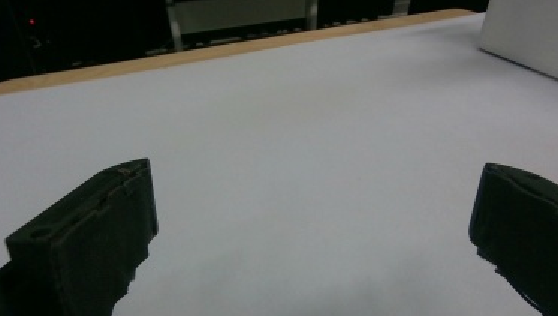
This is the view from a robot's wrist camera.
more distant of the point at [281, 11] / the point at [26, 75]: the point at [281, 11]
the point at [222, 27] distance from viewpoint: 170.9cm
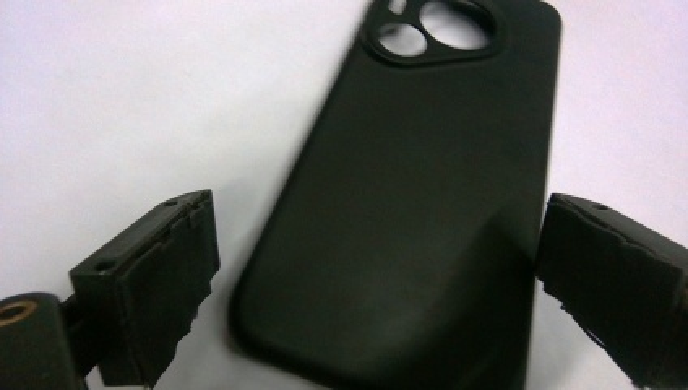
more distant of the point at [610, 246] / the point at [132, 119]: the point at [132, 119]
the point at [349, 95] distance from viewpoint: 11.8cm
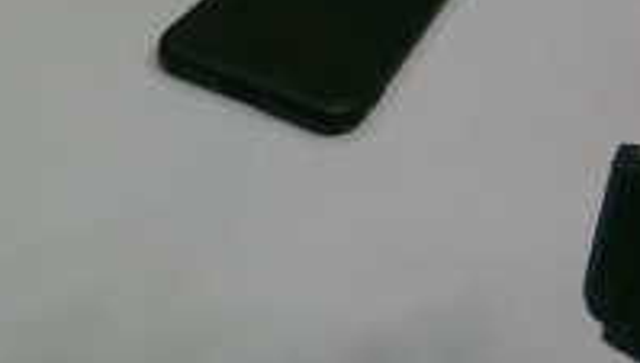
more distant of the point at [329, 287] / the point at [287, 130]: the point at [287, 130]
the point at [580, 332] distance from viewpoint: 19.1cm
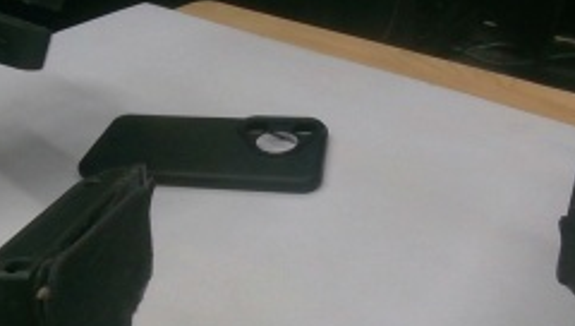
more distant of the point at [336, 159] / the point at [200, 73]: the point at [200, 73]
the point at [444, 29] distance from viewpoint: 188.1cm
